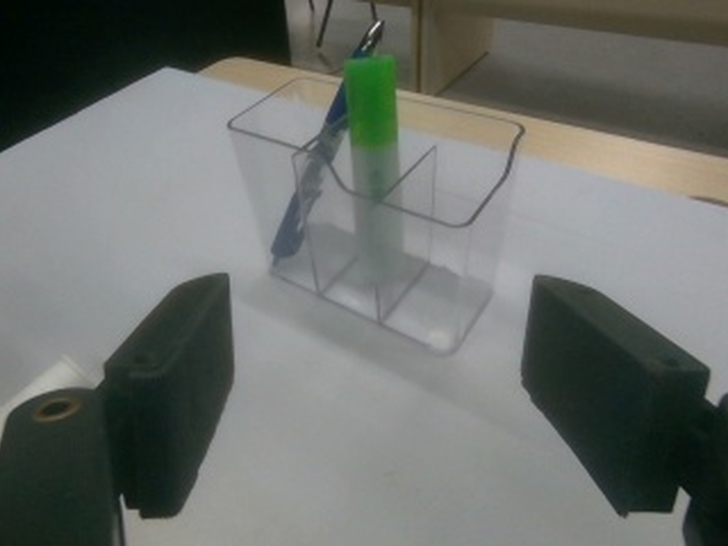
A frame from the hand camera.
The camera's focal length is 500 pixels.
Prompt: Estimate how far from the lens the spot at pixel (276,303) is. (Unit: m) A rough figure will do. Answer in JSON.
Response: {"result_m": 0.29}

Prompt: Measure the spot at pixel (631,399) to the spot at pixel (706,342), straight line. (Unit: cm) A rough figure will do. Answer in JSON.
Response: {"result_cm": 22}

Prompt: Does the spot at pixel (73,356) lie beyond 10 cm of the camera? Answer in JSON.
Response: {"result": true}

